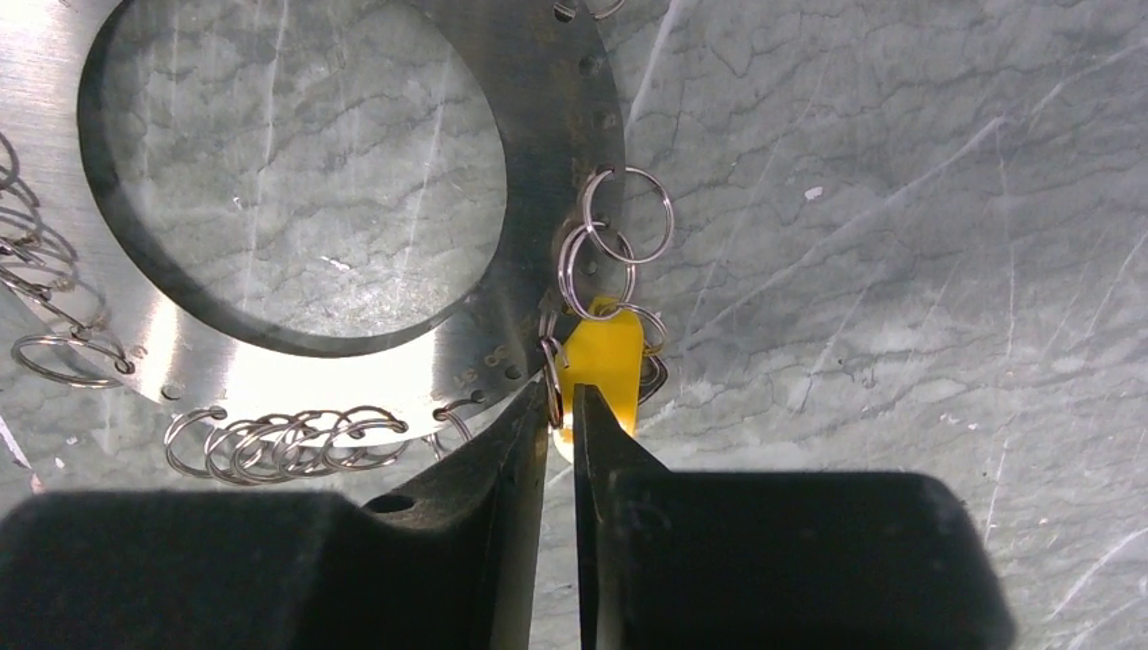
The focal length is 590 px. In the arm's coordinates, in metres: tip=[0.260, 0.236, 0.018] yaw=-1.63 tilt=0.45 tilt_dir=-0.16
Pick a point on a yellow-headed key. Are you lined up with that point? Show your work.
Yellow-headed key: pixel (604, 355)
Where the gripper would land: (561, 376)
Gap right in the picture: about 0.010 m
Gap up in the picture: about 0.010 m
Picture right, in the arm's axes = (cos(yaw), sin(yaw)) = (cos(-1.63), sin(-1.63)) = (-0.059, -0.998)
Picture up, in the arm's axes = (-sin(yaw), cos(yaw)) = (0.998, -0.059)
Move = gap right * picture right + gap up * picture up = 0.010 * (-0.059, -0.998) + 0.010 * (0.998, -0.059) = (0.009, -0.011) m
Goal = tip + move = (0.260, 0.236) + (0.009, -0.011) = (0.269, 0.225) m
Distance to move = sqrt(0.009^2 + (-0.011)^2) = 0.014 m
Lined up (within 0.02 m)? 0.014 < 0.02, so yes
